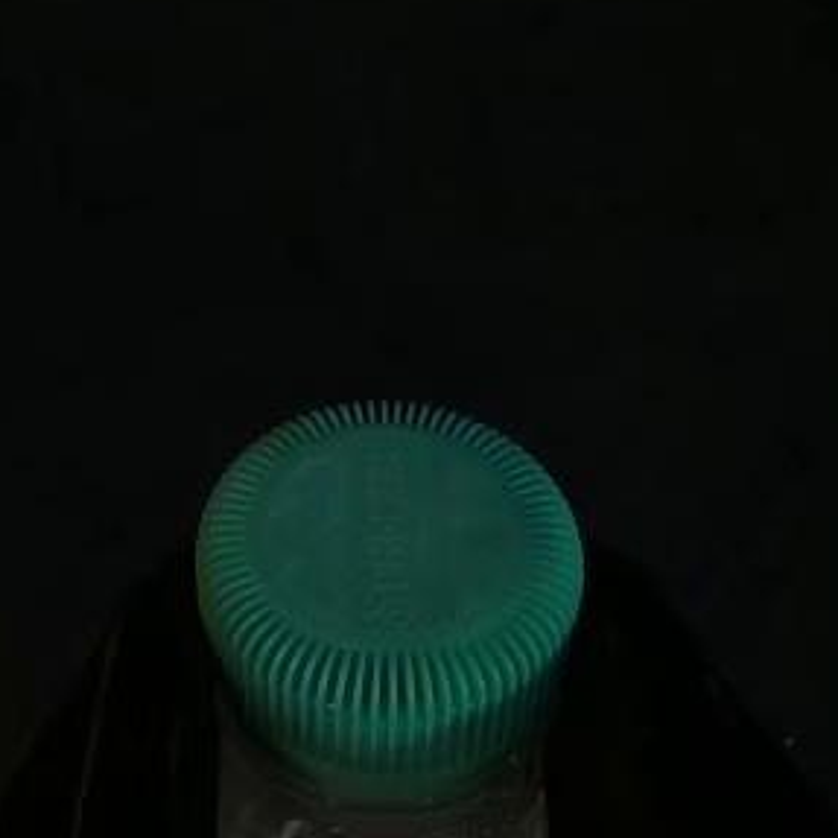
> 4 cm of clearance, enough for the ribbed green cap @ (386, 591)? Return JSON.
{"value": true}
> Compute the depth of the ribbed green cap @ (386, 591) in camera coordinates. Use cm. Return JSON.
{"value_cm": 8.2}
